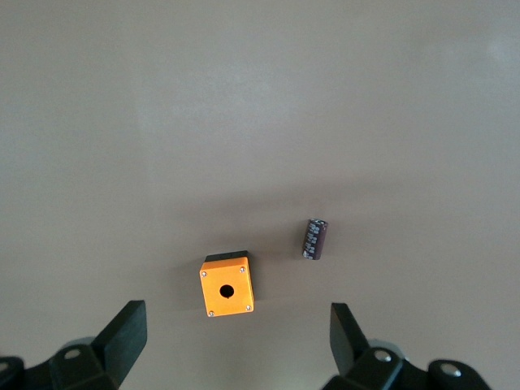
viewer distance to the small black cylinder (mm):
505
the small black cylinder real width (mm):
33
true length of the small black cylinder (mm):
66
